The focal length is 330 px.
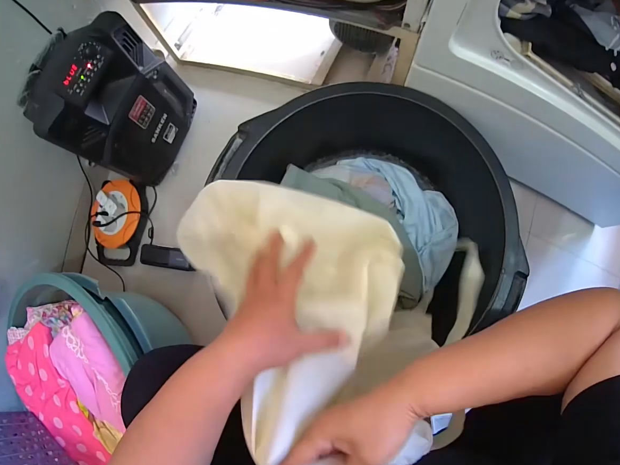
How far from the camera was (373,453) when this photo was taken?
207mm

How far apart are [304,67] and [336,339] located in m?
0.76

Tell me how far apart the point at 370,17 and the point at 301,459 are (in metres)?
0.61

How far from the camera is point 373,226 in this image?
1.265 feet

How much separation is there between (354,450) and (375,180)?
0.59m

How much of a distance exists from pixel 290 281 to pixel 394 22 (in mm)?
450

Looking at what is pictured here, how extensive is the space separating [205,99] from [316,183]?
0.45 metres

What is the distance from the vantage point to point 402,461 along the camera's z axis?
9.11 inches

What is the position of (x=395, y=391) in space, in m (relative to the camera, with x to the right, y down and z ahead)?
(0.062, 0.120, 0.220)

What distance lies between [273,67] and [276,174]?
33.0 centimetres

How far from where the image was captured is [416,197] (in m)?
0.69

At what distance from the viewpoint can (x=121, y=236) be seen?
2.487 ft

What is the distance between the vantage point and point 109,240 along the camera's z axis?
30.02 inches

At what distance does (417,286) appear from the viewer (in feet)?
2.15

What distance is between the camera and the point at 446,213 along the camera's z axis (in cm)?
70.0

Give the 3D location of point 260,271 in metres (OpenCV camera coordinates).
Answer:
(-0.055, 0.042, 0.357)

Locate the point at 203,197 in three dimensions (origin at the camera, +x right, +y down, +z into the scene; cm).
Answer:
(-14.0, -4.7, 41.3)

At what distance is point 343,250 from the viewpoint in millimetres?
381
